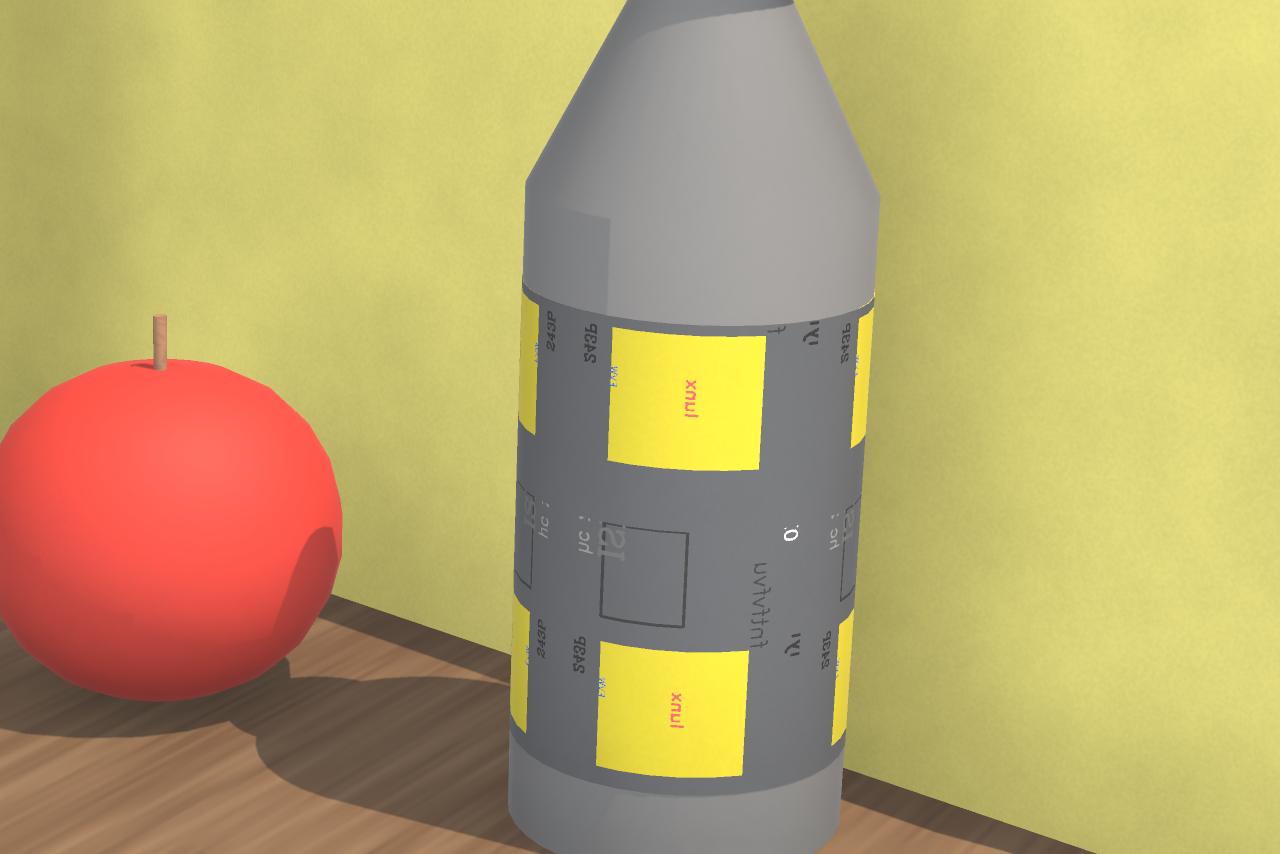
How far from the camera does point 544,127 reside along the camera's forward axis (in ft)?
1.675

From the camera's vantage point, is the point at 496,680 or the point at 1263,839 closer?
the point at 1263,839

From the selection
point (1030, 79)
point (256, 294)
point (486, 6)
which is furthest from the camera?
point (256, 294)

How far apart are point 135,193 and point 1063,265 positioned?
0.228 meters

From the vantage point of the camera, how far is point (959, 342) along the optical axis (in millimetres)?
462

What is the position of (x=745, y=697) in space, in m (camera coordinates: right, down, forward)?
(0.017, 0.044, 0.441)

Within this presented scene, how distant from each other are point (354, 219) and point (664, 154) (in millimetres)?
140

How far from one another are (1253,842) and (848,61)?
147mm

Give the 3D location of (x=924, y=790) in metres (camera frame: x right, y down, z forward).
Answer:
(0.051, 0.065, 0.485)

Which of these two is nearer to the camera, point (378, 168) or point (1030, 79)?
point (1030, 79)

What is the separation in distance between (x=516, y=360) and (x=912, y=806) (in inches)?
4.60

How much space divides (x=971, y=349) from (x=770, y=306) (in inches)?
2.04

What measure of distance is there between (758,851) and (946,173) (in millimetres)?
117

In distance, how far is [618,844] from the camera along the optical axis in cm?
44.9

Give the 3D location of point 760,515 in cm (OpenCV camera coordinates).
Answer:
(1.9, 1.4, 43.3)

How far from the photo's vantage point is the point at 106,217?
59.5cm

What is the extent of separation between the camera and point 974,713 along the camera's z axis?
475 mm

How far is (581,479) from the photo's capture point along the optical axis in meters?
0.436

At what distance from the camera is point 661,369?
42.5 centimetres

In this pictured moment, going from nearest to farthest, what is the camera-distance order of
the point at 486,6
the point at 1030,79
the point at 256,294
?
the point at 1030,79, the point at 486,6, the point at 256,294

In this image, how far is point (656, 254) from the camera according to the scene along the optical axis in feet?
1.379

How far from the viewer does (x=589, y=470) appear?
0.434m
